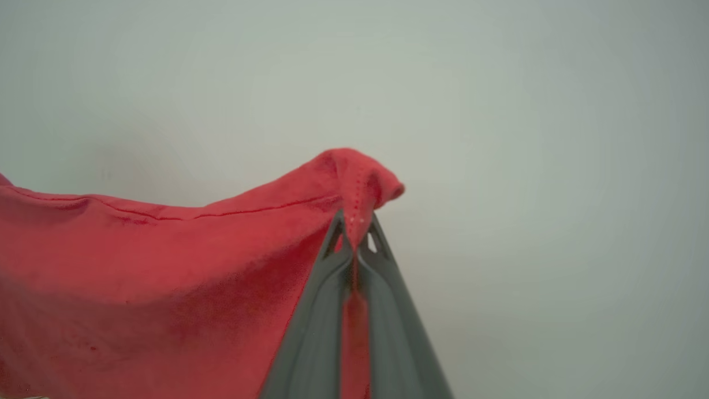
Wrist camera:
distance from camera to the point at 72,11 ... 0.305 metres
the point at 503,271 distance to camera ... 0.241 metres
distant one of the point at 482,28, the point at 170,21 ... The point at 170,21
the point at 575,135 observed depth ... 0.205 metres
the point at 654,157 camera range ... 0.193 metres
